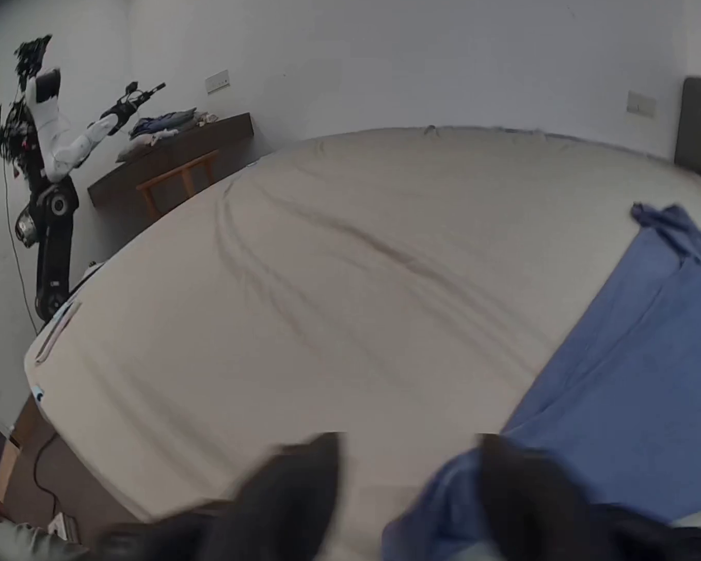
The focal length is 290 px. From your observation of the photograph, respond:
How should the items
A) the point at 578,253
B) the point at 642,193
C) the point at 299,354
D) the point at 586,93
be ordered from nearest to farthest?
1. the point at 299,354
2. the point at 578,253
3. the point at 642,193
4. the point at 586,93

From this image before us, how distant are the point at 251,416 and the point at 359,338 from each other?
101 millimetres

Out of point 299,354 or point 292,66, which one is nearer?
point 299,354

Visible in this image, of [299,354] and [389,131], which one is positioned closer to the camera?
[299,354]

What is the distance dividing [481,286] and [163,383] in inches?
12.16

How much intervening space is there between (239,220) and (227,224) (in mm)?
23

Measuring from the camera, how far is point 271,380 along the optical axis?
212 millimetres

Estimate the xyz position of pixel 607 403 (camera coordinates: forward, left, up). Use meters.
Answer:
(0.127, -0.163, -0.078)

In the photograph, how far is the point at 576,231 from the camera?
30.4cm

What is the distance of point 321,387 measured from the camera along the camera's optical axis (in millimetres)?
197

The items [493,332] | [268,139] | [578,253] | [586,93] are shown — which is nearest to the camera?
[493,332]

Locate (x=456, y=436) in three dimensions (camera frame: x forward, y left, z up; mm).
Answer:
(145, -58, -90)

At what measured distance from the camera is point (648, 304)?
0.571 ft

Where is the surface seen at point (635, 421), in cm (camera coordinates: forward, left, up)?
(10.8, -17.7, -8.8)

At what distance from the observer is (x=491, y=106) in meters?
1.077

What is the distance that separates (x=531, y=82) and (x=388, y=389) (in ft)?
4.699

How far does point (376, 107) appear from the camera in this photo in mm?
1253

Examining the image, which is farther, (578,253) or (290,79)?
(290,79)

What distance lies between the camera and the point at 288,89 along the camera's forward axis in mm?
1305

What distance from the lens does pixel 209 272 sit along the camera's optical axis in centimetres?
38.3

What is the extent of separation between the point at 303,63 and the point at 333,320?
148.2cm

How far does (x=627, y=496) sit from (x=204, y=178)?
1.763 metres

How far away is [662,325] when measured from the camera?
152 mm
